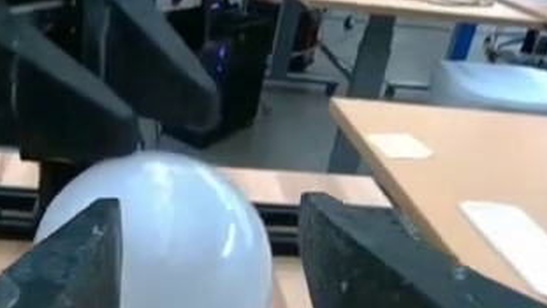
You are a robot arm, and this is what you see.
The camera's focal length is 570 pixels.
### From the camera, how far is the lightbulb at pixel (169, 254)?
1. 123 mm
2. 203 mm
1

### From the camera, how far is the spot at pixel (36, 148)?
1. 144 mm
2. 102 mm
1

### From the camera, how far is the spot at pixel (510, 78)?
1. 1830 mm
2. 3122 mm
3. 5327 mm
1

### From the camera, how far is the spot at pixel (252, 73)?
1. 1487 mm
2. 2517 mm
2

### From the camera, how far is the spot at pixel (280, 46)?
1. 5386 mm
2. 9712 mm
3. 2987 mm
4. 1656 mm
3

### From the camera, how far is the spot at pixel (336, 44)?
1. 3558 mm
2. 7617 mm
1

